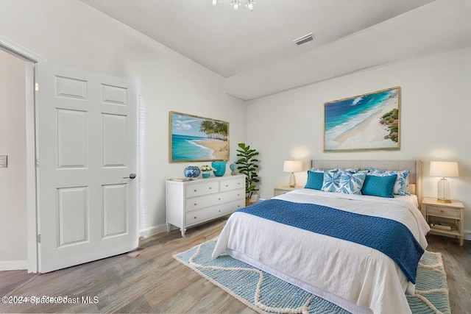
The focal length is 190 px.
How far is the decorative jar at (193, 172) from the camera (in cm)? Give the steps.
Edge pixels: (183, 171), (200, 171)
Actual size ~ 28.0 cm
Size in the image = 200 - 183 = 17 px
Distance = focal length * actual size / size in the image = 190 * 28.0 / 17 = 312.9 cm
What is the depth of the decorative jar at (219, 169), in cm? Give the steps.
Edge pixels: (218, 160), (218, 176)
Actual size ~ 30.2 cm
Size in the image = 176 - 160 = 16 px
Distance = focal length * actual size / size in the image = 190 * 30.2 / 16 = 358.6 cm
